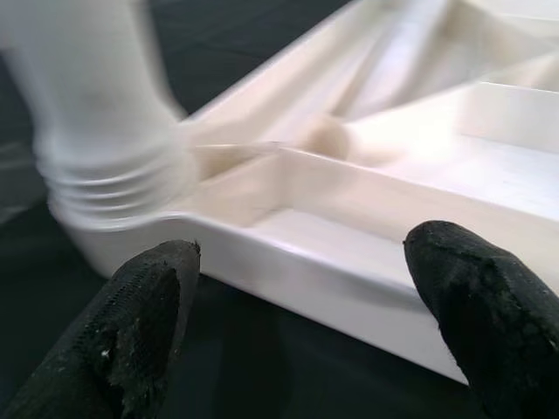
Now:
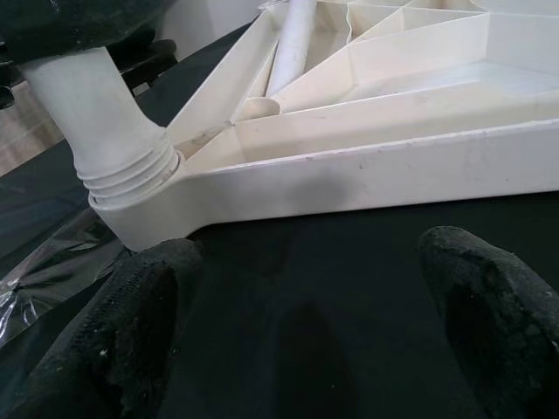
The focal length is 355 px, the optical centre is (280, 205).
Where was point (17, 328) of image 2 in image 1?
out of view
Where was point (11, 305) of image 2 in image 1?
out of view
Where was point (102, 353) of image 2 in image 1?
on the gripper
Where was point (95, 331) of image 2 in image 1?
on the gripper
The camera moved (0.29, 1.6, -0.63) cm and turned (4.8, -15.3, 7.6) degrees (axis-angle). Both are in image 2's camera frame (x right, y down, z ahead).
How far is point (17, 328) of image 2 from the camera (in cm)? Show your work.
Match in image 1: out of view, so can't triangulate
Depth by eye: about 17.7 cm
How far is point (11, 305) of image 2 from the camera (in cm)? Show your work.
Match in image 1: out of view, so can't triangulate
Depth by eye: about 18.6 cm
